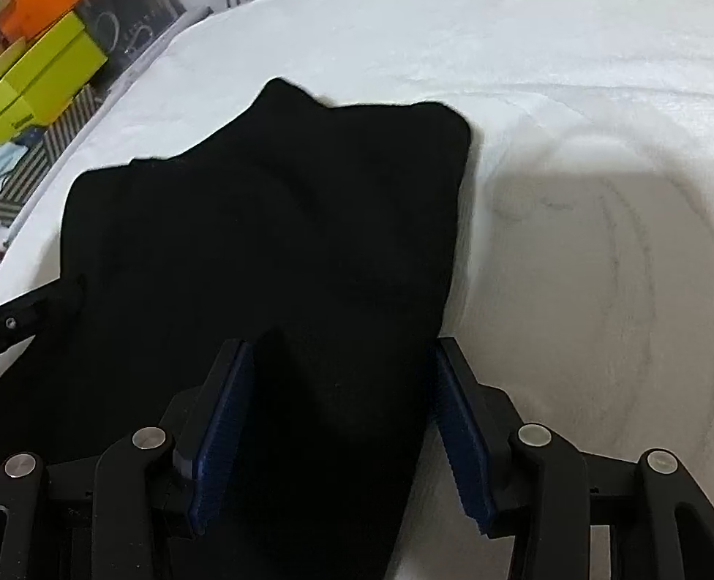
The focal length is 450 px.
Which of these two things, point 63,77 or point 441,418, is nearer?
point 441,418

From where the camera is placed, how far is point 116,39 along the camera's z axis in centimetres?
52.6

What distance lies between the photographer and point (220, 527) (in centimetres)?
11.4

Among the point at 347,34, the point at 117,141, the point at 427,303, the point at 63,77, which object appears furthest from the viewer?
the point at 63,77

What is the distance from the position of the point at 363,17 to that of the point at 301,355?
253mm

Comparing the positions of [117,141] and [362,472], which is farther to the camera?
[117,141]

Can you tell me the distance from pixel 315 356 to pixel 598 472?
8.3cm

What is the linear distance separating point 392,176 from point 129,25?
63.4 cm

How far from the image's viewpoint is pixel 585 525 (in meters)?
0.06

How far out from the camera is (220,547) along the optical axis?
4.36 inches

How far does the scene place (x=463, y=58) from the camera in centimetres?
20.3

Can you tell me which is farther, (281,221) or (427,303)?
(281,221)

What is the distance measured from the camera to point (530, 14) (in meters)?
0.20

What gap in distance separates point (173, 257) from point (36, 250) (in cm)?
22.2

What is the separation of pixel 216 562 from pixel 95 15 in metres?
0.69

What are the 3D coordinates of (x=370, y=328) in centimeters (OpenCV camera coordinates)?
(0.4, 1.1, 12.9)

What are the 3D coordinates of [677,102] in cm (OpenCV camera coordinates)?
(13.0, -7.0, 13.5)

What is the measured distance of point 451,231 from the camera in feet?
0.46

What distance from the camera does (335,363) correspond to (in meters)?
0.13

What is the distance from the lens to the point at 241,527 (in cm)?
11.3

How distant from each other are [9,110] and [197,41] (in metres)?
0.31

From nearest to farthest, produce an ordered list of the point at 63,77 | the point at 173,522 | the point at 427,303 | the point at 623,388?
the point at 173,522 < the point at 623,388 < the point at 427,303 < the point at 63,77

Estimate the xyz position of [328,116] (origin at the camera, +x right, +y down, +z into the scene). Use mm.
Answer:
(-13, -78, 192)
